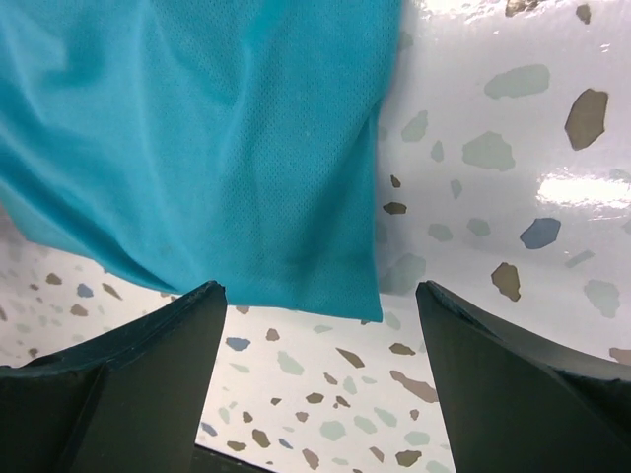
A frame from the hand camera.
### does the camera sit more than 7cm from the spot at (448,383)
Yes

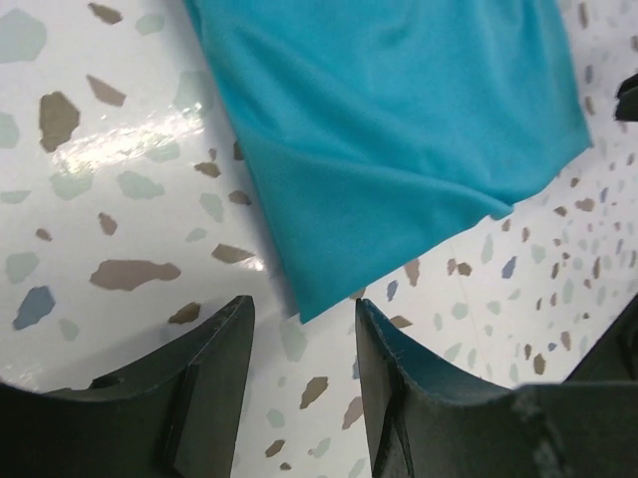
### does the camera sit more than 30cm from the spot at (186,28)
No

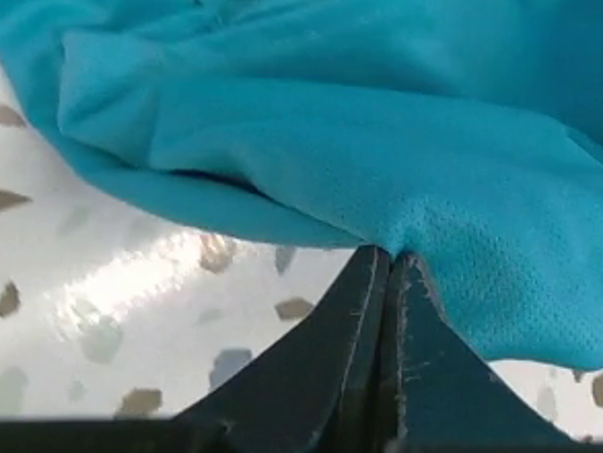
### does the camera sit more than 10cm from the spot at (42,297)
Yes

